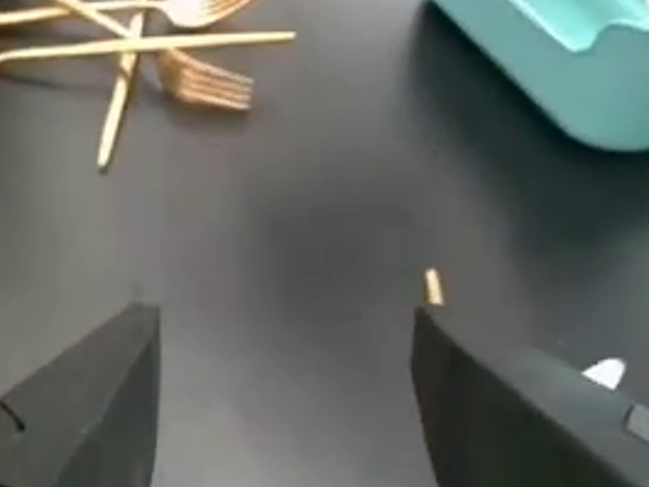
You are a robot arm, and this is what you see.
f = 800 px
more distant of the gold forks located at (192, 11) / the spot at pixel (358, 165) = The gold forks located at (192, 11).
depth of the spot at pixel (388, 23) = 47 centimeters.
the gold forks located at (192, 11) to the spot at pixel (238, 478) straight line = 28 centimeters.
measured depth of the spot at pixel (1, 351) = 29 centimeters.
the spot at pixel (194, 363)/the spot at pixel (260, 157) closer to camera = The spot at pixel (194, 363).
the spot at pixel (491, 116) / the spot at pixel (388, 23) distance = 9 centimeters.
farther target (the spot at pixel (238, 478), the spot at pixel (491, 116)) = The spot at pixel (491, 116).
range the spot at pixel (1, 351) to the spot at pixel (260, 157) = 15 centimeters.
